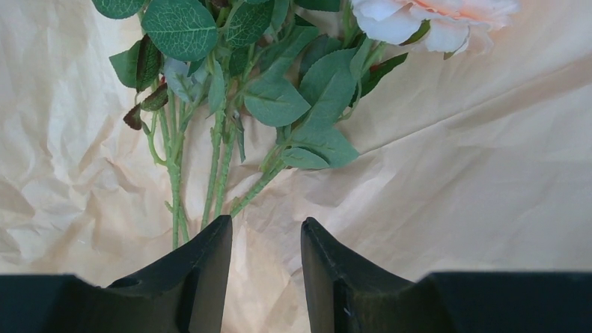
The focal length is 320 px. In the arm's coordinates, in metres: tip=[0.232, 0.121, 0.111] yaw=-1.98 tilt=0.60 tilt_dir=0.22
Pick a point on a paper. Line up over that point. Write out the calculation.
Paper: at (462, 192)
Where the gripper would land: (310, 167)
Offset right in the image ≈ 0.088 m
Offset up in the image ≈ 0.003 m
Image right, in the arm's axes = (cos(yaw), sin(yaw)) = (cos(-1.98), sin(-1.98)) = (-0.398, -0.917)
Image up, in the arm's axes = (-sin(yaw), cos(yaw)) = (0.917, -0.398)
Move = offset right · image right + offset up · image up = 0.088 · (-0.398, -0.917) + 0.003 · (0.917, -0.398) = (-0.032, -0.082) m
New position = tip + move = (0.232, 0.121) + (-0.032, -0.082) = (0.200, 0.039) m
Length of the move = √((-0.032)² + (-0.082)²) = 0.088 m
Lined up to begin with (within 0.02 m)? 0.088 ≥ 0.02, so no
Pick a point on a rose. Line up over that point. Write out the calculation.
Rose: at (462, 19)
Where the gripper would land: (310, 167)
Offset right in the image ≈ 0.069 m
Offset up in the image ≈ 0.085 m
Image right, in the arm's axes = (cos(yaw), sin(yaw)) = (cos(-1.98), sin(-1.98)) = (-0.398, -0.917)
Image up, in the arm's axes = (-sin(yaw), cos(yaw)) = (0.917, -0.398)
Move = offset right · image right + offset up · image up = 0.069 · (-0.398, -0.917) + 0.085 · (0.917, -0.398) = (0.050, -0.097) m
New position = tip + move = (0.232, 0.121) + (0.050, -0.097) = (0.282, 0.024) m
Length of the move = √(0.050² + (-0.097)²) = 0.109 m
Lined up to begin with (within 0.02 m)? 0.109 ≥ 0.02, so no
